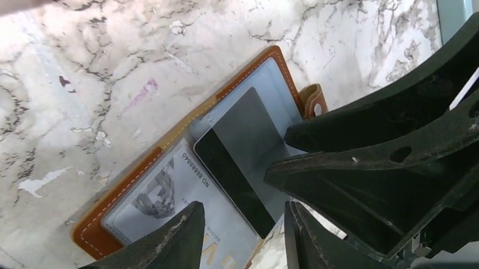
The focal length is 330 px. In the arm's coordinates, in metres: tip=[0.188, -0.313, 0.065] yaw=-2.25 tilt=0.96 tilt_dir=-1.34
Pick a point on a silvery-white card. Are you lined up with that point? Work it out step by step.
Silvery-white card: pixel (176, 184)
Going straight down, the gripper lands at: (196, 191)
Gap right in the picture ≈ -0.011 m
Gap up in the picture ≈ 0.006 m
Picture right, in the arm's axes = (cos(yaw), sin(yaw)) = (cos(-2.25), sin(-2.25)) = (-0.628, -0.778)
Picture up, in the arm's axes = (-sin(yaw), cos(yaw)) = (0.778, -0.628)
Move = gap right * picture right + gap up * picture up = -0.011 * (-0.628, -0.778) + 0.006 * (0.778, -0.628) = (0.012, 0.005) m
New position = tip + move = (0.188, -0.313) + (0.012, 0.005) = (0.200, -0.308) m
Distance to move = sqrt(0.012^2 + 0.005^2) = 0.013 m
Lined up (within 0.02 m)? 0.013 < 0.02, so yes
